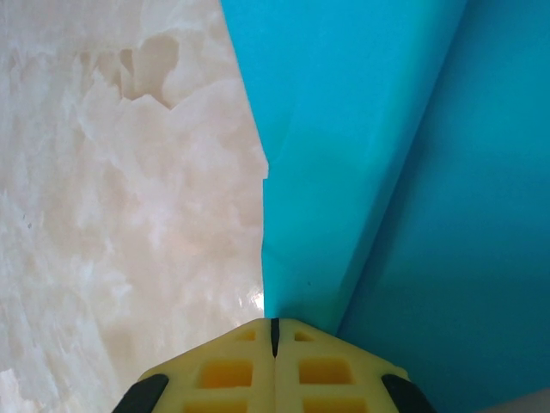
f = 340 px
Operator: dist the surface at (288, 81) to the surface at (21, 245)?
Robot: 7.9 in
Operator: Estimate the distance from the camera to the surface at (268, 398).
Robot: 2.2 in
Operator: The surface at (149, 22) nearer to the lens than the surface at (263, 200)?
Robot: no
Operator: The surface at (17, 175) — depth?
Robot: 8.2 in
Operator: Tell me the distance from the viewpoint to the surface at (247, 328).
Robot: 3.3 in
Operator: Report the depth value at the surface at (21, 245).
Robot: 8.0 in
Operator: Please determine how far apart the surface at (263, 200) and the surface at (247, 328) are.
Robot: 1.4 in
